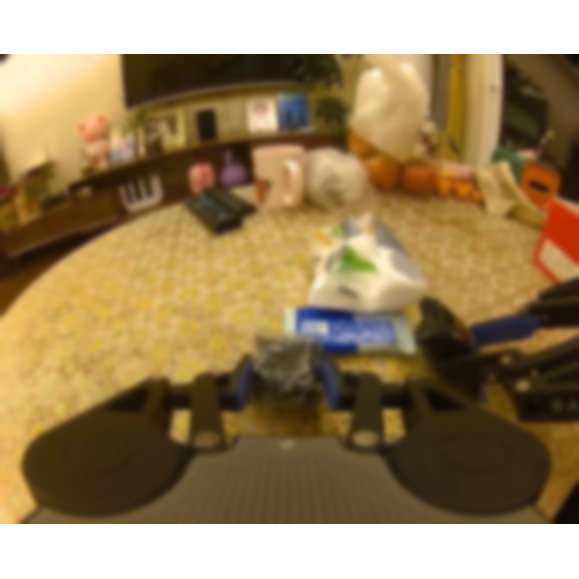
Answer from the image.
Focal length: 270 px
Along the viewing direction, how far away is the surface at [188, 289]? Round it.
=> From where the picture was taken, the surface at [188, 289] is about 26 cm away.
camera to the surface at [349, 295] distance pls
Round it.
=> The estimated depth of the surface at [349, 295] from the camera is 19 cm.
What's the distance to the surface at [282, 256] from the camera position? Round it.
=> The surface at [282, 256] is at a depth of 30 cm.
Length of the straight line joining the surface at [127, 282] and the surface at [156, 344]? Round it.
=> A straight line from the surface at [127, 282] to the surface at [156, 344] would be 12 cm long.
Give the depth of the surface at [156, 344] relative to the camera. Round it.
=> From the look of it, the surface at [156, 344] is 20 cm from the camera.
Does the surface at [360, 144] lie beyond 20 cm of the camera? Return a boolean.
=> true
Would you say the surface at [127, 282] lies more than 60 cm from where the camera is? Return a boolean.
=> false
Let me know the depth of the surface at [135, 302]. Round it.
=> The distance from the camera to the surface at [135, 302] comes out to 25 cm.
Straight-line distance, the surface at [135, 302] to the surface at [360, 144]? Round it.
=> Measured in 3D, the distance from the surface at [135, 302] to the surface at [360, 144] is 46 cm.
